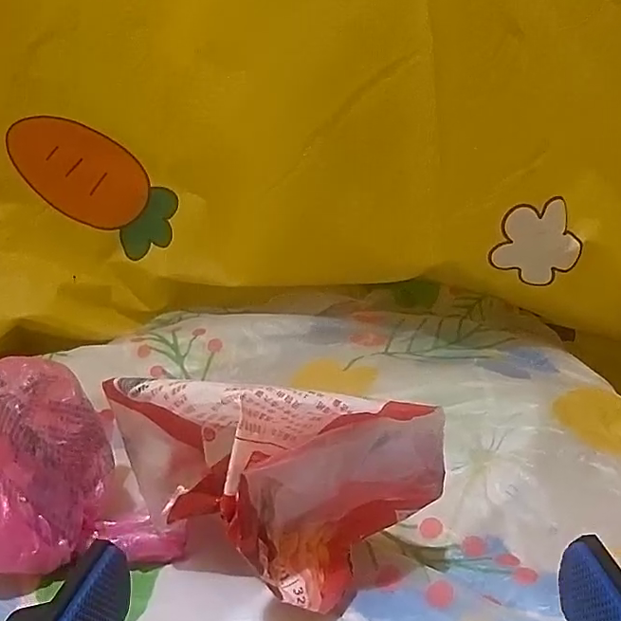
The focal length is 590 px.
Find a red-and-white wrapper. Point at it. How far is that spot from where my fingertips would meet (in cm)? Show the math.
Where the fingertips would meet: at (345, 557), depth ≈ 12.9 cm
Red-and-white wrapper: at (300, 474), depth ≈ 19.5 cm
Forward = object depth - fingertip depth = 19.5 - 12.9 = 6.6 cm
Right of the fingertips ≈ -1.5 cm
Down from the fingertips ≈ -1.0 cm
Straight-line distance = sqrt(forward^2 + right^2 + down^2) = sqrt(6.6^2 + (-1.5)^2 + (-1.0)^2) = 6.8 cm
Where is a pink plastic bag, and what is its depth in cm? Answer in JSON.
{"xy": [15, 456], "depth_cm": 22.1}
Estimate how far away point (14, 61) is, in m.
0.353
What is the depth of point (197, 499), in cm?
23.1
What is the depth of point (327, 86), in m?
0.316
